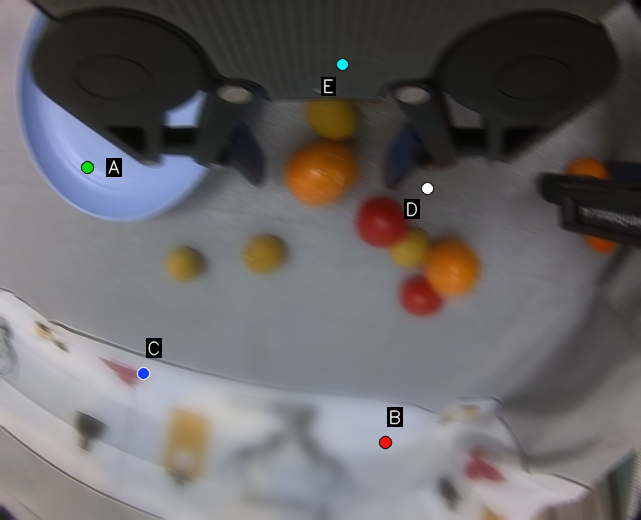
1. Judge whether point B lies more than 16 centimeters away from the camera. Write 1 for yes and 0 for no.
1
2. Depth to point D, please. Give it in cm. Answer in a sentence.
The camera is separated from point D by 18.3 centimeters.
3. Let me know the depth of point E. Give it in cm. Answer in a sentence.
In this image, the depth of point E is roughly 4.8 centimeters.
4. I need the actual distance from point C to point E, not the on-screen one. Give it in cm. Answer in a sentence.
As the crow flies, point C to point E is 42.8 centimeters.
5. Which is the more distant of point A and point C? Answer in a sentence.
Comparing point C and point A, the more distant object is point C.
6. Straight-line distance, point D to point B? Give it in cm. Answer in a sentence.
As the crow flies, point D to point B is 39.2 centimeters.
